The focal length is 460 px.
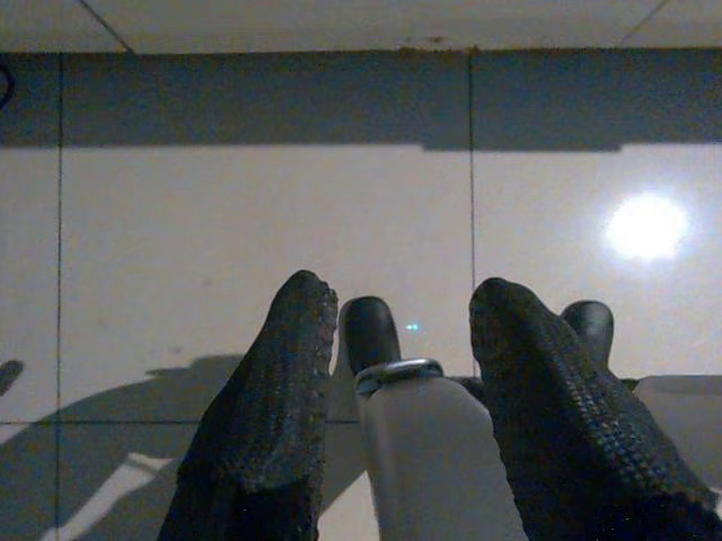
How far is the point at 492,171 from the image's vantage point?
23.96 inches

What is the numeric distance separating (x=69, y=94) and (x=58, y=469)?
515 mm

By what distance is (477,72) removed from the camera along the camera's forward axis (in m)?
0.61

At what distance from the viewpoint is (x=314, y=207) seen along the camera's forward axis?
2.001 feet

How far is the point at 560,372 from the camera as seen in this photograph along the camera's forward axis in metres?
0.07

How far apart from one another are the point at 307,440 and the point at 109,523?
72.8cm

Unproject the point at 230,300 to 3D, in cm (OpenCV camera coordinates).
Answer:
(-18.5, 4.0, 61.8)

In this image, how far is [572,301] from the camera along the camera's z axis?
2.038 feet

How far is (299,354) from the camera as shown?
73mm

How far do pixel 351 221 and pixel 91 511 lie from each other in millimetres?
533

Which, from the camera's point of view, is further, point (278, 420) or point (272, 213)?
point (272, 213)

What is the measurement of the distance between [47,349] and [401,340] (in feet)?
1.59

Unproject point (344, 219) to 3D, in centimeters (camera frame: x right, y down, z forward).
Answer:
(-3.0, -6.9, 61.3)

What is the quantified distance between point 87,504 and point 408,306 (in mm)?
518

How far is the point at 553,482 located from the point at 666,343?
0.68 metres

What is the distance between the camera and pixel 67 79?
2.017 feet

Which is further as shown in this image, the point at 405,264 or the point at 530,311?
the point at 405,264

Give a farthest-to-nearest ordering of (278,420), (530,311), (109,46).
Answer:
1. (109,46)
2. (530,311)
3. (278,420)

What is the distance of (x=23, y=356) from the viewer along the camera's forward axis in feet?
2.02

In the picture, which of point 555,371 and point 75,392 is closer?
point 555,371

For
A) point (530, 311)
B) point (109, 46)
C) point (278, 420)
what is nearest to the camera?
point (278, 420)

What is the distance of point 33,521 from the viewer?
2.028ft

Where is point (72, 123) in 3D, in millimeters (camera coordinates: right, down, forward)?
(-403, -202, 616)
